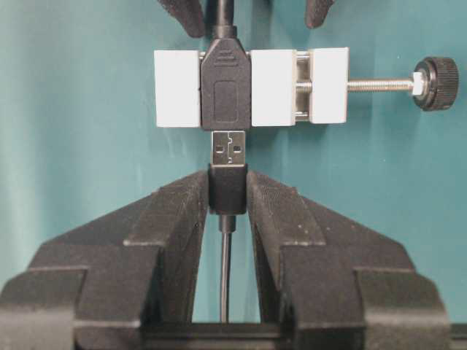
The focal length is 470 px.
**Question:** For a two-finger grasp, how wide is the white clamp block at pixel x=177, y=67 (m)?
**Answer:** 0.014

**Question:** Compute the real length of the white clamp block at pixel x=177, y=67. (in m)
**Answer:** 0.025

